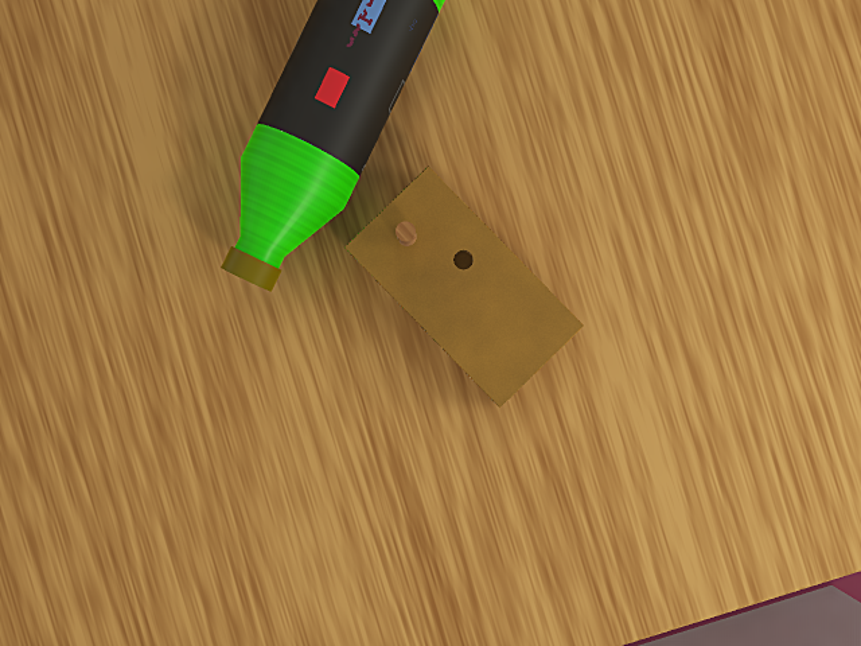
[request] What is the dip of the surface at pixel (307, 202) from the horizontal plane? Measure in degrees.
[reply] 43
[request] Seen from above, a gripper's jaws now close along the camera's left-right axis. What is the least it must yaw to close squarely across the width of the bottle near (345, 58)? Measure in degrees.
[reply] 26
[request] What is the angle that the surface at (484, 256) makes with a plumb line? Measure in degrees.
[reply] 90
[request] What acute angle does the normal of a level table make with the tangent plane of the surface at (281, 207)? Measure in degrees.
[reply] 62
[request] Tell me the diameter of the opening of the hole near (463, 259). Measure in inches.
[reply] 0.4
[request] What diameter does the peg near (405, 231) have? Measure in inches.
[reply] 0.4
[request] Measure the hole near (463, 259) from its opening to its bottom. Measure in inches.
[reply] 0.3
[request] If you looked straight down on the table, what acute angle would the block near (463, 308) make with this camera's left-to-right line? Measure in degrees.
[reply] 46
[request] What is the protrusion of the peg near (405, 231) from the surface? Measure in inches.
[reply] 0.9
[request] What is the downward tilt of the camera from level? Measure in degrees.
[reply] 89
